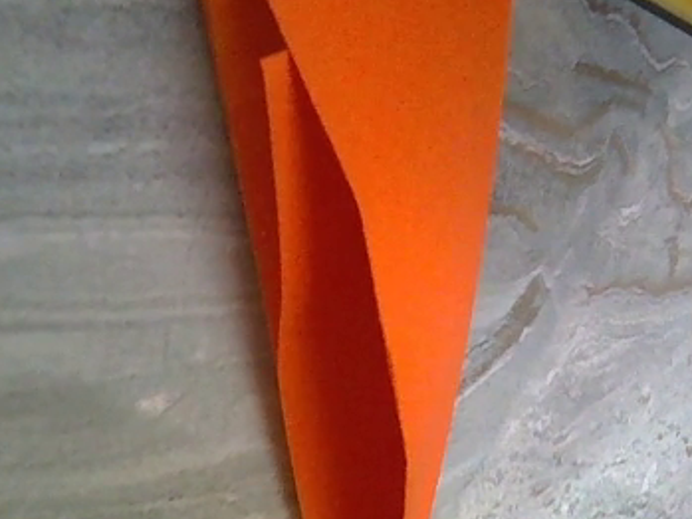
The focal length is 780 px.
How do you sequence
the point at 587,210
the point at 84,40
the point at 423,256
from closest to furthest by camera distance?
the point at 84,40
the point at 423,256
the point at 587,210

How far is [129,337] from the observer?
61 millimetres

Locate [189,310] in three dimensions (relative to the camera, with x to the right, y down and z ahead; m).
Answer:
(-0.013, 0.004, 0.065)

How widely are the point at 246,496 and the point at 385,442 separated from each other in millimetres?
16

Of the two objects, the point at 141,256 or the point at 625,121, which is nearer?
the point at 141,256

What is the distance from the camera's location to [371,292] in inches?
2.98

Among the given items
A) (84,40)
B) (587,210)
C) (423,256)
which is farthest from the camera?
(587,210)

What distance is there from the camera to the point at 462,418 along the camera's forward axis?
0.315 ft

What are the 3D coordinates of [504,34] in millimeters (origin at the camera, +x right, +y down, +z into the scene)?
(17, -24, 85)

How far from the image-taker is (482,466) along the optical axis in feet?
0.334

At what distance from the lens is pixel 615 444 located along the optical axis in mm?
132

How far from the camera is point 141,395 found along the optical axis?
0.205 ft

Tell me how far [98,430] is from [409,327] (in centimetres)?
3.3

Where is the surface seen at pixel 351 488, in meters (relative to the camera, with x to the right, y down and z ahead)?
(0.001, 0.024, 0.080)

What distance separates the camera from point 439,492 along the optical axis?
95 mm

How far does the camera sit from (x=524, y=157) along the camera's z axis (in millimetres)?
96

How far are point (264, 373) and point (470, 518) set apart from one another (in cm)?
4.6

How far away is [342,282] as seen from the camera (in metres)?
0.073

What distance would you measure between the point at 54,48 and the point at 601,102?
0.076m

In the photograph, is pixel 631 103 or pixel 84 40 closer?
pixel 84 40

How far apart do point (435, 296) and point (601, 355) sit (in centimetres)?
5.1

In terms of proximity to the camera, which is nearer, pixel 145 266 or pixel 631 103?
pixel 145 266

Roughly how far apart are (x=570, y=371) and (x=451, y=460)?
29mm
